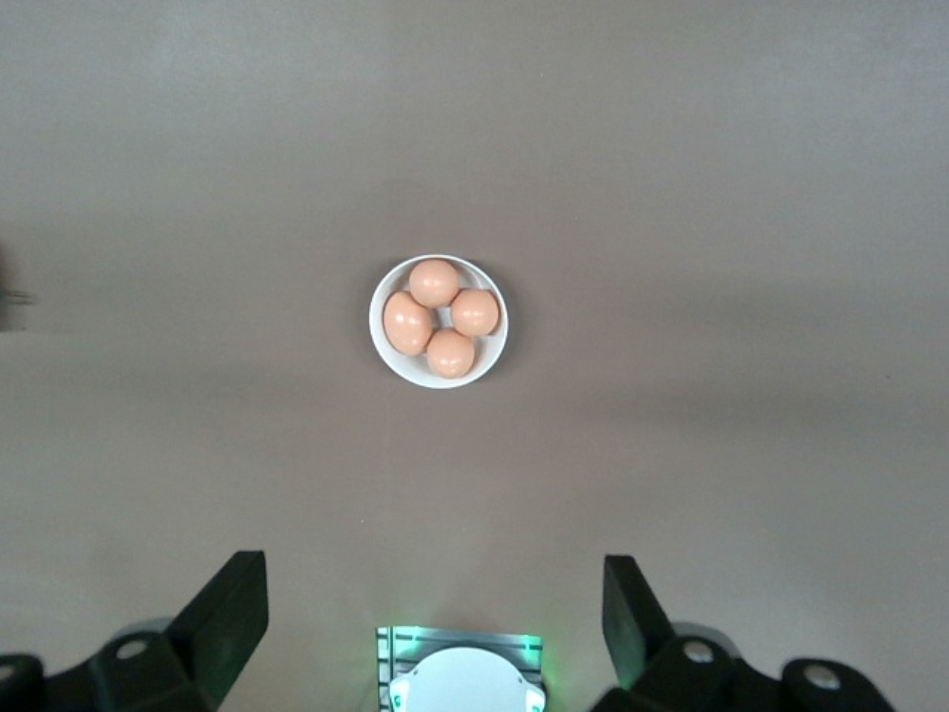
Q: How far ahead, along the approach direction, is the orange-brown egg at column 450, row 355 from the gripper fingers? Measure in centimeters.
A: 33.5 cm.
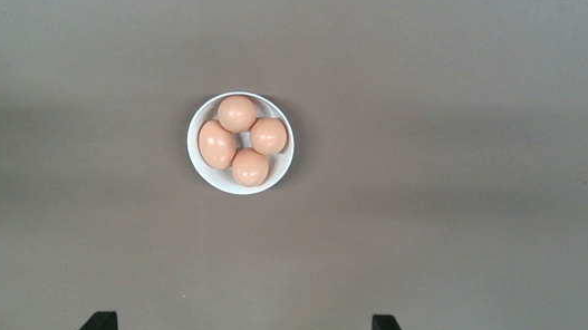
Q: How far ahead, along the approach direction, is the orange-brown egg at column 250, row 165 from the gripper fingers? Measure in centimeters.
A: 32.4 cm.
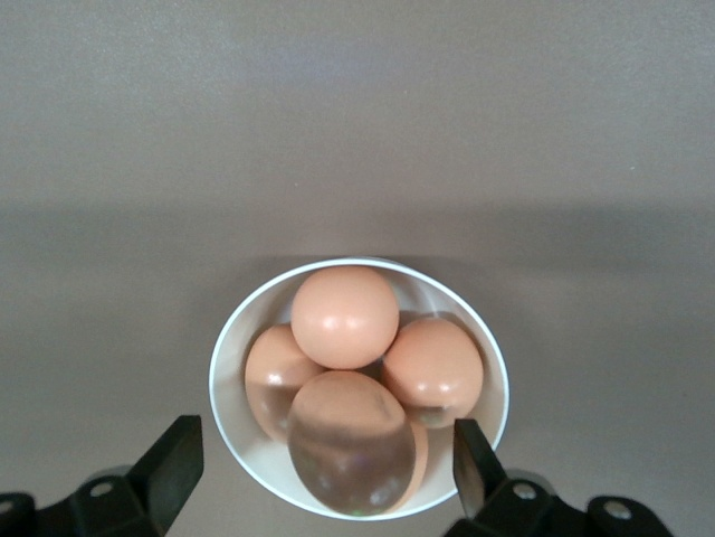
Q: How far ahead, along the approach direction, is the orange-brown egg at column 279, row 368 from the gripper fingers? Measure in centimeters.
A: 1.7 cm.
